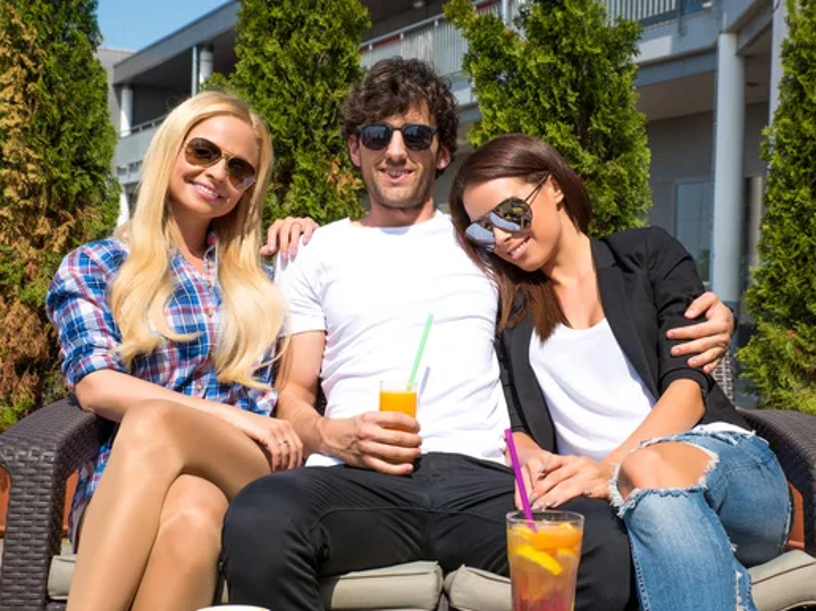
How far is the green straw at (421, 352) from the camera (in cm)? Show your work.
Edge pixels: (431, 314), (409, 390)
Physical size ~ 21.7 cm
Apparent size = sqrt((431 - 409)**2 + (390 - 314)**2) = 79 px
Focal length ~ 1020 px
Depth = focal length * physical size / apparent size = 1020 * 21.7 / 79 = 280.2 cm
